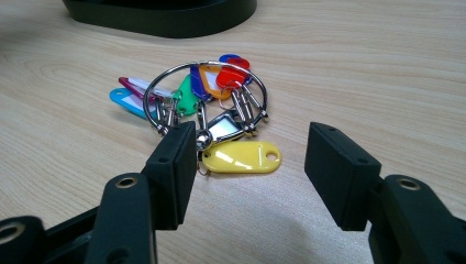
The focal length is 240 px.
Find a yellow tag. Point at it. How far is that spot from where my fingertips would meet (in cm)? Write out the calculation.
Where the fingertips would meet: pixel (251, 145), depth: about 11.2 cm
Yellow tag: pixel (233, 156), depth: about 14.4 cm
Ahead = object depth - fingertip depth = 14.4 - 11.2 = 3.2 cm
Right of the fingertips: about -0.8 cm
Down from the fingertips: about 0.8 cm
Total distance = sqrt(ahead^2 + right^2 + down^2) = sqrt(3.2^2 + (-0.8)^2 + 0.8^2) = 3.4 cm
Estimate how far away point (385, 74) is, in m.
0.190
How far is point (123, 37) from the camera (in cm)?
27.9
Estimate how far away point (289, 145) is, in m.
0.153
